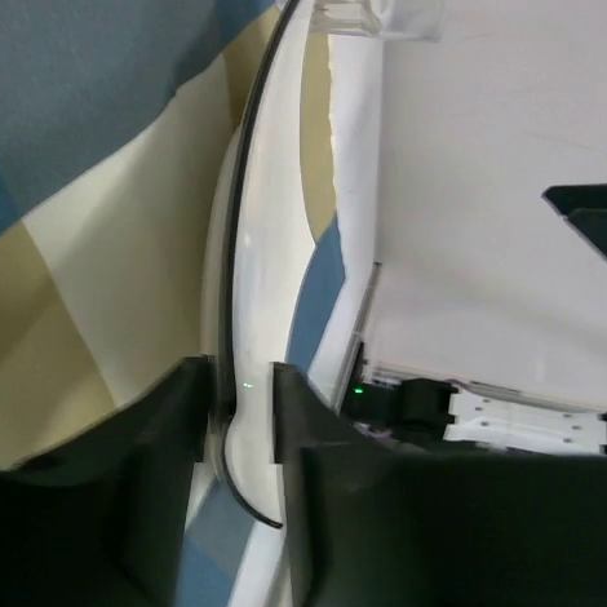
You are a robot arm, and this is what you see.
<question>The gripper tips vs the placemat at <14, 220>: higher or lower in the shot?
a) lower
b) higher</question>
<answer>a</answer>
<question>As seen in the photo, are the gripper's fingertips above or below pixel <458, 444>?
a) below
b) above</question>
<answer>b</answer>
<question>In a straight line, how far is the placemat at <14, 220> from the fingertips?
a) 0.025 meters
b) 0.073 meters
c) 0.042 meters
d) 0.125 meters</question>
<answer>b</answer>
